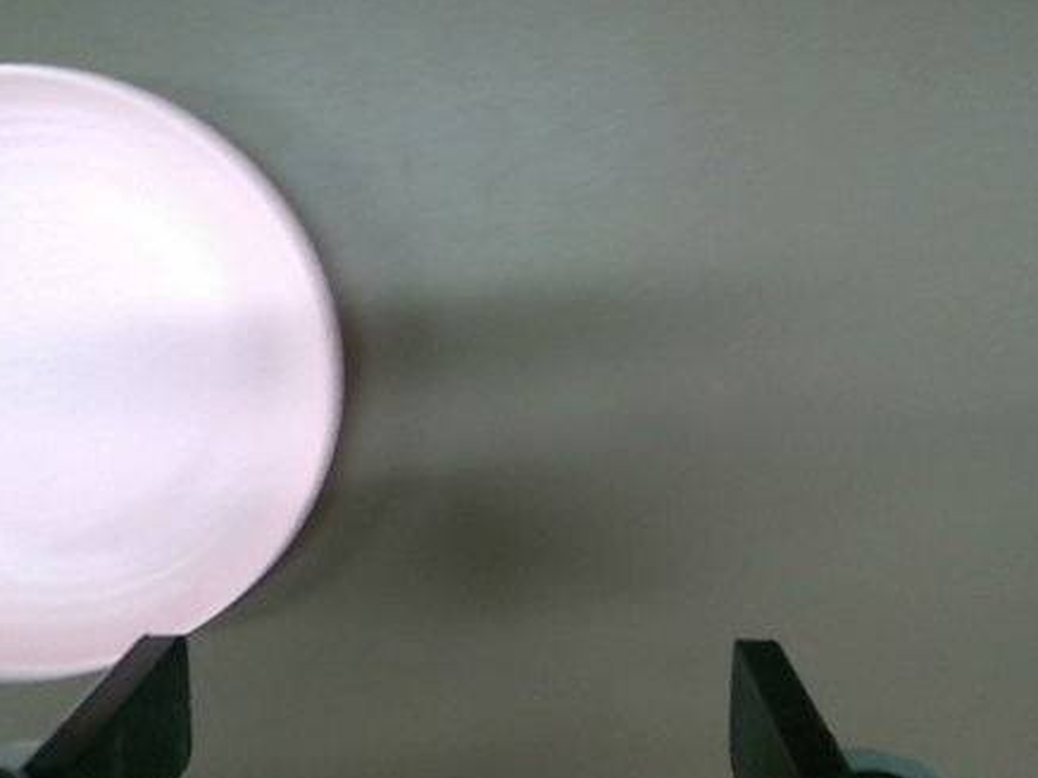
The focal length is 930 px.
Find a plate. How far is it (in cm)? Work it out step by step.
Location: (46, 334)
Opposite edges: (47, 67), (47, 676)
Span in the image = 676 - 67 = 609 px
Actual span ≈ 20.0 cm
Depth = focal length * actual span / span in the image = 930 * 20.0 / 609 = 30.5 cm
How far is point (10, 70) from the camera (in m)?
0.29
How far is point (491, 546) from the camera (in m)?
0.34
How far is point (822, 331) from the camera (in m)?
0.34
